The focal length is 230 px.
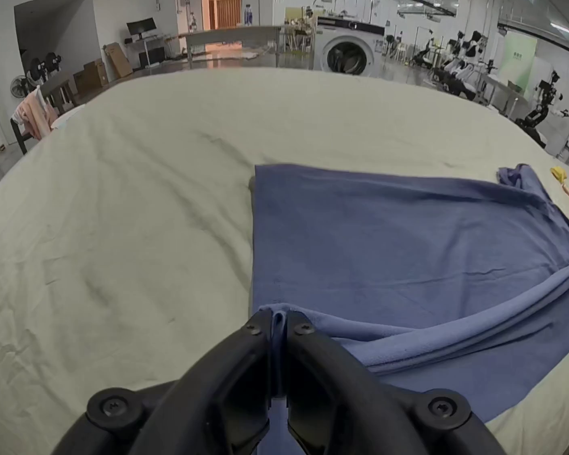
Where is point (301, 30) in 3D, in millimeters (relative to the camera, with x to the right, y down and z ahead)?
(455, -4867, 4268)

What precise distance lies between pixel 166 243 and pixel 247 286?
90mm

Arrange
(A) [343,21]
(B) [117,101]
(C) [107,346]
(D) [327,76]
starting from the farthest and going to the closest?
(A) [343,21] > (D) [327,76] > (B) [117,101] > (C) [107,346]

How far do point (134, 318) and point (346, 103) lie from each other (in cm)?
53.9

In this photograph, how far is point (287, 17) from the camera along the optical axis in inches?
189.71

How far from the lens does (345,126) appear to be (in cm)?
37.0

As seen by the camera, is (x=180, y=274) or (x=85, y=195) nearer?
(x=180, y=274)

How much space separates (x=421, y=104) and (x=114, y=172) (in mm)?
774

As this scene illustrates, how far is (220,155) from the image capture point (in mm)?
289

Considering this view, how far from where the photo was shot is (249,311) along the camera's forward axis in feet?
0.545

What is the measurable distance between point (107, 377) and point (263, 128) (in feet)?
1.235

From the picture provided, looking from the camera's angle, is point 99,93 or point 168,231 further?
point 99,93

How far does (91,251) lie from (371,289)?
0.890ft

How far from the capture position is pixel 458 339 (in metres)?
0.131

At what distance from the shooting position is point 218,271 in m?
0.185

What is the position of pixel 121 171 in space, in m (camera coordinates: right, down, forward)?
(-0.230, -0.077, 0.263)

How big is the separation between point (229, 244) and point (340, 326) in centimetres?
11.7

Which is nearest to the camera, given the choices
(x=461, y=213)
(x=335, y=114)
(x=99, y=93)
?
(x=461, y=213)

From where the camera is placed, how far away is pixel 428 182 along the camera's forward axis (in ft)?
0.860

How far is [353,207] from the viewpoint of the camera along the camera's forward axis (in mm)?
234

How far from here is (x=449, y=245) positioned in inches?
7.86

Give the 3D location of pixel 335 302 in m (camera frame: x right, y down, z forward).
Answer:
(0.038, 0.057, 0.166)

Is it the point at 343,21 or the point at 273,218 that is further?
the point at 343,21
